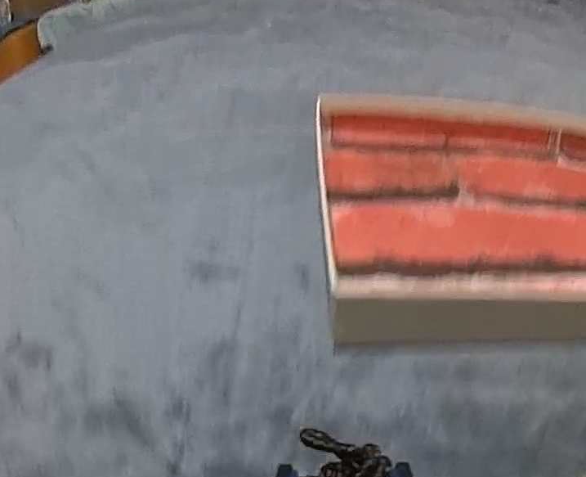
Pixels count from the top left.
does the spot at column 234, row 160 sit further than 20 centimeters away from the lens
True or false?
True
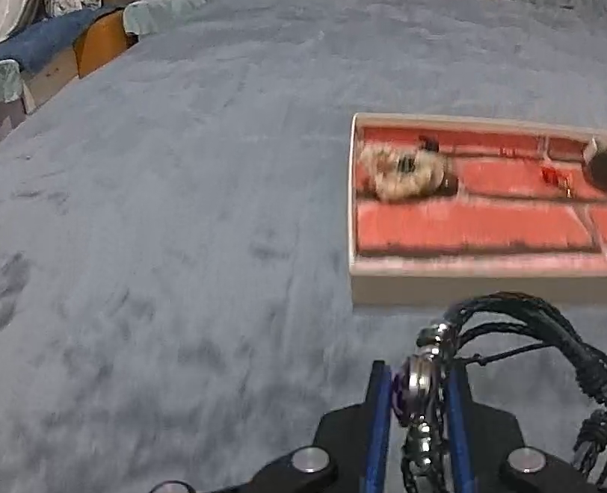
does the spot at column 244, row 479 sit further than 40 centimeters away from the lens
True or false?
False
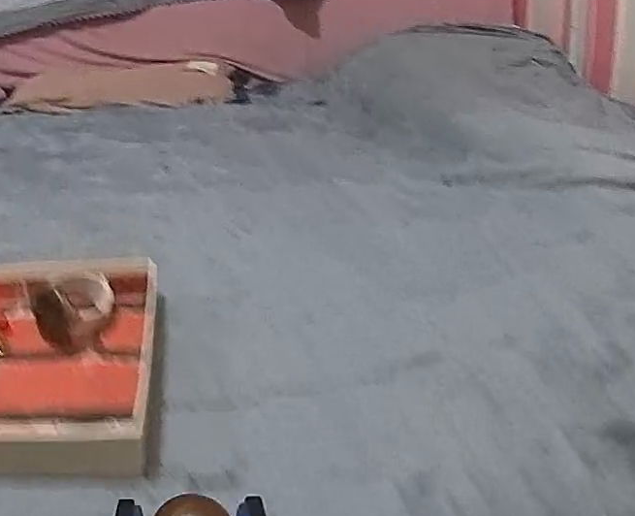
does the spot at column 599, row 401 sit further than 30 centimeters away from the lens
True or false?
True
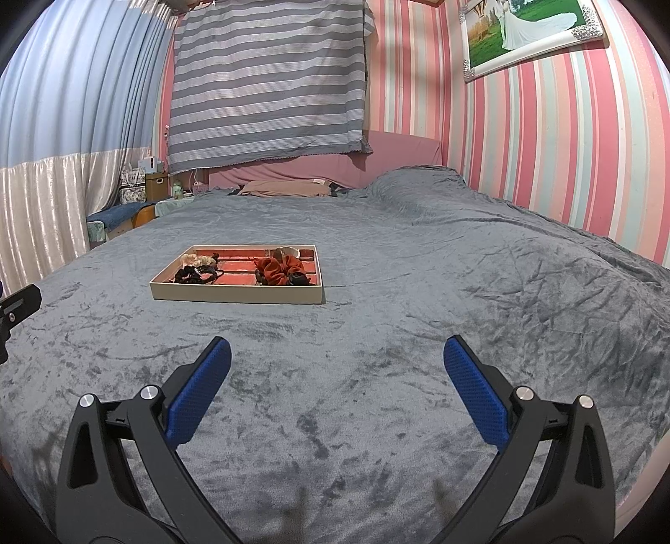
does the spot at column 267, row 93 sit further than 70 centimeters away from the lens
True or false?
True
